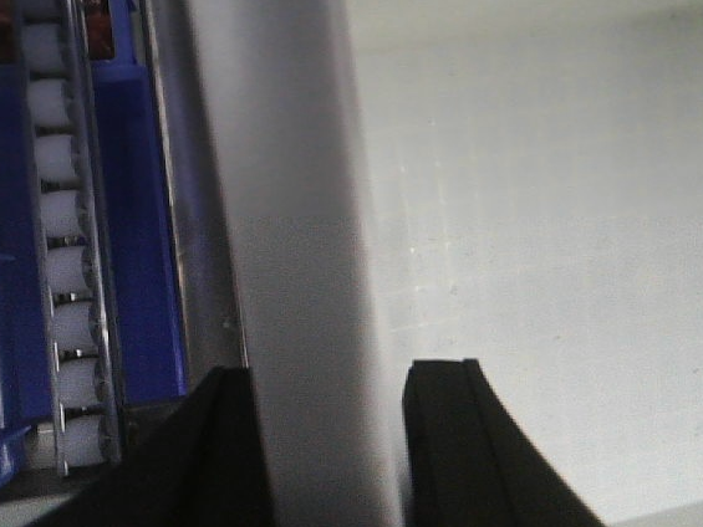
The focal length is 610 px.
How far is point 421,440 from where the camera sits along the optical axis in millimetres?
90

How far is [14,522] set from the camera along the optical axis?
0.347 meters

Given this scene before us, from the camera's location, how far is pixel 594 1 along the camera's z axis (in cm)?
25.9

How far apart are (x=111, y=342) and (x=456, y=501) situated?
1.161ft

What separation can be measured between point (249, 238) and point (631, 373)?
0.295m

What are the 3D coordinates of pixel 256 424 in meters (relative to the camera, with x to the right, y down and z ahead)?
(-0.014, 0.024, 0.093)

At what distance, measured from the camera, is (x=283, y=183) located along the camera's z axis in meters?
0.061

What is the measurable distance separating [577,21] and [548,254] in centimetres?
10.9

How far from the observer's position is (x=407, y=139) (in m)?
0.287

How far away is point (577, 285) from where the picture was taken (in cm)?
30.5

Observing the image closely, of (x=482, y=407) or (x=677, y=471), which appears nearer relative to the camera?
(x=482, y=407)

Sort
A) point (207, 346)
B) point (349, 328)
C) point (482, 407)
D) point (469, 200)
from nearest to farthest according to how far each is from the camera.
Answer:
point (349, 328), point (482, 407), point (469, 200), point (207, 346)

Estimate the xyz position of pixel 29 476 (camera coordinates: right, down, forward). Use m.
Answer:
(-0.194, 0.128, 0.372)

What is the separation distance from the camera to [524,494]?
0.253 ft

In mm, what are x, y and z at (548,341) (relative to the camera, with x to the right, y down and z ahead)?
(96, 38, 304)

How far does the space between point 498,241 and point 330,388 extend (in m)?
0.245

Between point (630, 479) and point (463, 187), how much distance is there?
6.72 inches

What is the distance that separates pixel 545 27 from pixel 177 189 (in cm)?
22.7

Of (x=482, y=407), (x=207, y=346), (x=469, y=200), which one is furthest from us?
(x=207, y=346)

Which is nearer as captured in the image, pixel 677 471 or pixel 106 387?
pixel 677 471

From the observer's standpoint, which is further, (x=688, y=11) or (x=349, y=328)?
(x=688, y=11)

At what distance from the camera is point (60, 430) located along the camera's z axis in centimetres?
38.1

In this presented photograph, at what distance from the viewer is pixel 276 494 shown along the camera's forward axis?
6.7 cm
